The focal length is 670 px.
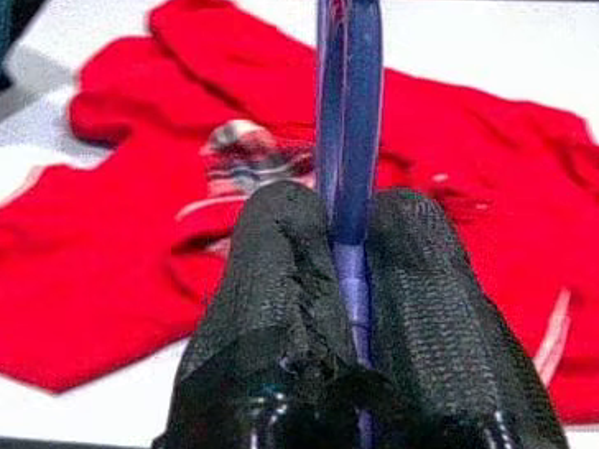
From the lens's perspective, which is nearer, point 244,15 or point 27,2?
point 27,2

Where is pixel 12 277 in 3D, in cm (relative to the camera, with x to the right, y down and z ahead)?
(-13.7, 2.5, 31.7)

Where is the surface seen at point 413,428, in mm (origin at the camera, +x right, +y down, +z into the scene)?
(10, 18, 60)

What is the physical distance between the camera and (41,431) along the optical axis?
249 mm

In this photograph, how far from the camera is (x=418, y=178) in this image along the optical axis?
0.34 metres

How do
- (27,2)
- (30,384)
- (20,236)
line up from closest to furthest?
(30,384) < (20,236) < (27,2)

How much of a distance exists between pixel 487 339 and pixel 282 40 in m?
0.57

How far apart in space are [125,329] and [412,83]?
0.33m

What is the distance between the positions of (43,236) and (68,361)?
93mm

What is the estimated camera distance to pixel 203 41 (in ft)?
1.87

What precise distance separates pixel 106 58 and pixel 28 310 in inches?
12.85

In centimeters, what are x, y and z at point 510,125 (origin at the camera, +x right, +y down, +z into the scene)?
(14.4, -6.8, 45.6)

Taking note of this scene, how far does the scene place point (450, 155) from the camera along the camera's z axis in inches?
16.15

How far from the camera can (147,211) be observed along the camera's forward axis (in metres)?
0.37

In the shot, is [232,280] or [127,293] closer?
[232,280]

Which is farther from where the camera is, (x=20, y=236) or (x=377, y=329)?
(x=20, y=236)

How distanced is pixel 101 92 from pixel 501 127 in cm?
28.4

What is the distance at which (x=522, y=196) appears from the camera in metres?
0.38

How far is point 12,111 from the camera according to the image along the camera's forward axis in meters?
0.49

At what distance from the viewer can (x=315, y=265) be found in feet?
0.24

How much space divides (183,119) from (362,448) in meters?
0.40

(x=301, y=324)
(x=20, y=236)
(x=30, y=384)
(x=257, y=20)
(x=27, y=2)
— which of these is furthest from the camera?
(x=257, y=20)

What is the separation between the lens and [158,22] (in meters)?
0.60
